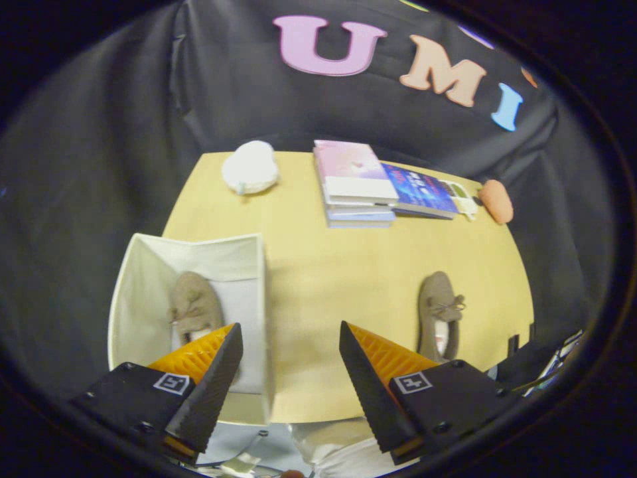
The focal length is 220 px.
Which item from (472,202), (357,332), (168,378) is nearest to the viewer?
(168,378)

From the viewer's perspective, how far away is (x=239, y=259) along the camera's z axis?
0.300 meters

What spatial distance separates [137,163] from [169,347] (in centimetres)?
60.2

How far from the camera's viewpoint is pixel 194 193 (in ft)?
1.703

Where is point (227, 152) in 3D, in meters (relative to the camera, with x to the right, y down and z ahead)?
(-0.316, -0.362, 0.675)

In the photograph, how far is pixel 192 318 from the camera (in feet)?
0.864

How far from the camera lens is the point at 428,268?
464 mm

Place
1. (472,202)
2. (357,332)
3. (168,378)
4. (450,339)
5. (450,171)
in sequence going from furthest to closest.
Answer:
(450,171), (472,202), (450,339), (357,332), (168,378)

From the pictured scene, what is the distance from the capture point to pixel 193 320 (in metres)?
0.262

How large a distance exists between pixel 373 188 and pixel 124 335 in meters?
0.547

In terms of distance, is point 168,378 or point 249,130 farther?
point 249,130

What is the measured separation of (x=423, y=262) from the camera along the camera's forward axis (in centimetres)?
47.2

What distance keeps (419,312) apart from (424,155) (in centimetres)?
74.3

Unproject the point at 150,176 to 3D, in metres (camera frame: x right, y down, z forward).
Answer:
(-0.545, -0.246, 0.532)

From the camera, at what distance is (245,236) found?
0.848 ft

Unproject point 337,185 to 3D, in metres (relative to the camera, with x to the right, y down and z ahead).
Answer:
(0.041, -0.130, 0.448)

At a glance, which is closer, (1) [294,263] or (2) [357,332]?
(2) [357,332]

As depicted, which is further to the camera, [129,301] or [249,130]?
[249,130]

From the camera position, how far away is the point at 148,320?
0.237m

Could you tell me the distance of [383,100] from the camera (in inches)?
22.83

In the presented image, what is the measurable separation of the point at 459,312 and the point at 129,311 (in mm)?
544

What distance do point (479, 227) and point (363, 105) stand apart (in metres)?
0.617

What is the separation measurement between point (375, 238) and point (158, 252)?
17.60 inches
